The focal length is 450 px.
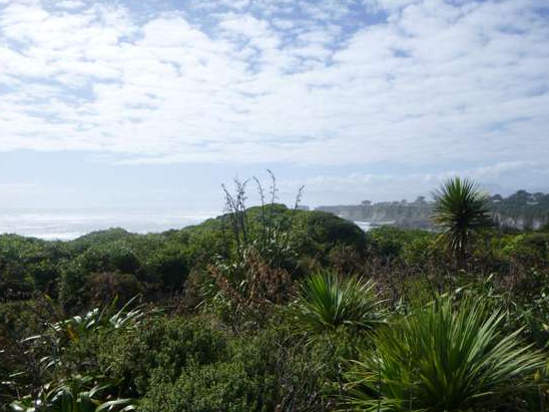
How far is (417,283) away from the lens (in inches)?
250

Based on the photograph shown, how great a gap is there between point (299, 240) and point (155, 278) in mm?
3518

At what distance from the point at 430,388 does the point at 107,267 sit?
26.9 feet

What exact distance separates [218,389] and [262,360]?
634 mm

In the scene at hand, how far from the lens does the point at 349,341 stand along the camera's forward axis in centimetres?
457

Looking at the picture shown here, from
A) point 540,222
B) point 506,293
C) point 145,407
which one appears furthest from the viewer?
point 540,222

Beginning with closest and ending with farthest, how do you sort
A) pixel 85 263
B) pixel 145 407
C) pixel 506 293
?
pixel 145 407, pixel 506 293, pixel 85 263

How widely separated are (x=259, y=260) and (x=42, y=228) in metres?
14.3

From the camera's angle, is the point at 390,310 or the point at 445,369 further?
the point at 390,310

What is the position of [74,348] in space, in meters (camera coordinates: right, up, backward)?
(-1.90, -1.35, -4.26)

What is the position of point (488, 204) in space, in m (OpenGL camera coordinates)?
(5.52, 0.02, -11.66)

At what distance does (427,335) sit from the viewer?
3329 mm

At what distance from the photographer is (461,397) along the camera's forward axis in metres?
3.04

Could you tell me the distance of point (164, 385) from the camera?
3.07 m

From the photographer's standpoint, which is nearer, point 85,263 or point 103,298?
point 103,298

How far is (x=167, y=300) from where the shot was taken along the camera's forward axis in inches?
287

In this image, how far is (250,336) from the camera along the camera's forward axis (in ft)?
15.1

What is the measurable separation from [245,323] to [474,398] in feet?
9.06

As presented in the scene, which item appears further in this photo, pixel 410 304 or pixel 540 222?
pixel 540 222

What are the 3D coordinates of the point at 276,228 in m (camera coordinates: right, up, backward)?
(0.04, -0.54, -10.92)

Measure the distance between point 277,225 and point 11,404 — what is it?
8.93 metres

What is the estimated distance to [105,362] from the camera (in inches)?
154

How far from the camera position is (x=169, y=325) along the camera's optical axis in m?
4.10
